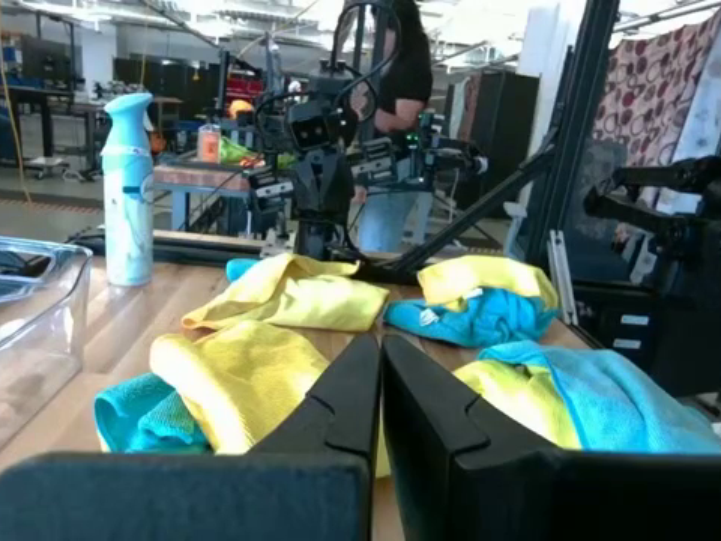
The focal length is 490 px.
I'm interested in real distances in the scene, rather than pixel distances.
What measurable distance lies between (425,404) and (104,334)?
51.0 cm

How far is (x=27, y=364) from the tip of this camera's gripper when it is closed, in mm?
342

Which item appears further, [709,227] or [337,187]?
[709,227]

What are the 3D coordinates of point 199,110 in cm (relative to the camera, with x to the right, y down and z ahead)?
(-151.5, -149.6, 448.5)

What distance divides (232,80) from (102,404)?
171.27 inches

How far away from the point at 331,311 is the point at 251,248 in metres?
0.281

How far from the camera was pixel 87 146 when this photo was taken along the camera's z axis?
4.755 meters

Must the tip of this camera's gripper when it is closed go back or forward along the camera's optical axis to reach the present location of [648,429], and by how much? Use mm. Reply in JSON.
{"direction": "forward", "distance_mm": 220}

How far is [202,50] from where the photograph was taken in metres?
4.356

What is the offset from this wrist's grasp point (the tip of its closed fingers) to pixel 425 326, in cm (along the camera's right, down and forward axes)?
(7.2, 4.7, 47.5)

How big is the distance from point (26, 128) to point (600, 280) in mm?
5447

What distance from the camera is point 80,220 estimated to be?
12.302 feet

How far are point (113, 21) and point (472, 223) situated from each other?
485.6 cm

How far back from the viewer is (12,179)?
15.698 ft

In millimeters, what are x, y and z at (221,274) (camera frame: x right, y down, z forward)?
(-209, 6, 719)

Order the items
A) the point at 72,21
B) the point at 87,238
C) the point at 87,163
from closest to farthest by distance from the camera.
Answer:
the point at 87,238, the point at 72,21, the point at 87,163

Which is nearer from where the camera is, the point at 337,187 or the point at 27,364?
the point at 27,364

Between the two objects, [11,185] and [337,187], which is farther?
[11,185]

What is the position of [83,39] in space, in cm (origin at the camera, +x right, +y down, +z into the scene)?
(-257.1, -213.8, 437.2)

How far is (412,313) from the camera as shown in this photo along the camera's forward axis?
601mm

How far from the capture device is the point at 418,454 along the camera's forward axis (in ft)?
0.242

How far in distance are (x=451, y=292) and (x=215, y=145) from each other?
153.8cm

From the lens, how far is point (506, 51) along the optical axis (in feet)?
13.272

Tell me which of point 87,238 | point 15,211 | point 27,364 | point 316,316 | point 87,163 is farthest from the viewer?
point 87,163

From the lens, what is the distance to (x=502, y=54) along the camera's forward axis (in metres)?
4.091

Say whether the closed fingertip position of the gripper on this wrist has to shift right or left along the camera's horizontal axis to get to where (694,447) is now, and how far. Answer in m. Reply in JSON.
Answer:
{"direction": "right", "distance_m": 0.211}

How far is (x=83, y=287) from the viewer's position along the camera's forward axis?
403mm
